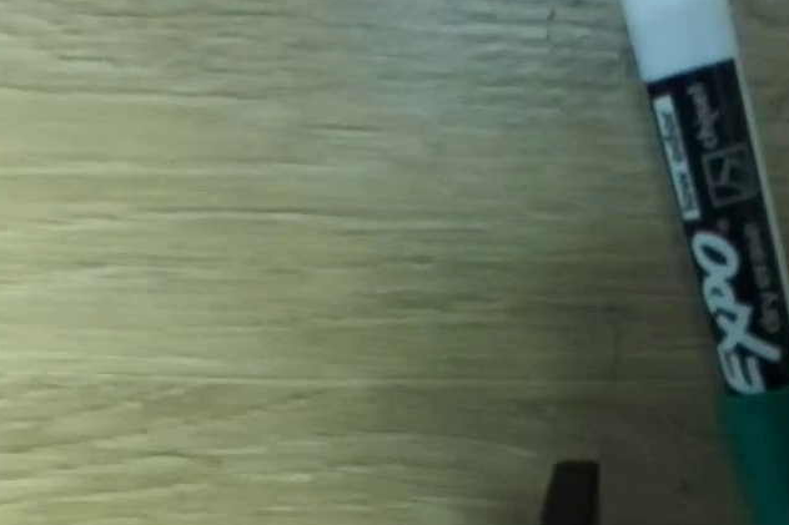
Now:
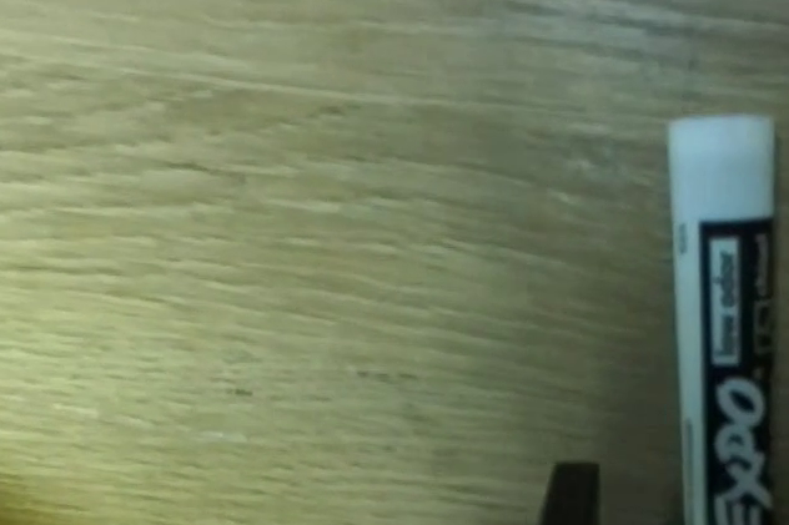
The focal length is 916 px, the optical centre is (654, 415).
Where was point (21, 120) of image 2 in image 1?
[5, 426]
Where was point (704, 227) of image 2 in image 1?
moved
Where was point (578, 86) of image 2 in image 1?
[520, 359]
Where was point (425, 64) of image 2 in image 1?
[380, 351]
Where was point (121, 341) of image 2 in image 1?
out of view
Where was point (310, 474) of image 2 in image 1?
out of view
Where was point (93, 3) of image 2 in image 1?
[65, 322]
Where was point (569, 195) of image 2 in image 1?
[520, 449]
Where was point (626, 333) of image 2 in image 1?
out of view
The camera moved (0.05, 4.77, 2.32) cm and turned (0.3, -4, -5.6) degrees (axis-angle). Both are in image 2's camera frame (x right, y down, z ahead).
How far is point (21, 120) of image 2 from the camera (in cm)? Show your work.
Match in image 1: (5, 426)
Lens distortion: small
With the camera's turn undone = (5, 426) rotated by (-0.3, 4, 5.6) degrees = (98, 373)
Shift in y = 373 - 120 = 253 px
Pixels from centre = 373 - 415 = -42 px
Depth = (focal length * move down - pixels from centre * move ahead) / shift = (916 * 4.77 - (-42) * 2.32) / 253 = (4369.32 - (-97.44)) / 253 = 4466.76 / 253 = 17.7 cm
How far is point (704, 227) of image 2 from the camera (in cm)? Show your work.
Match in image 1: it moved, so can't triangulate
Depth: about 16.0 cm
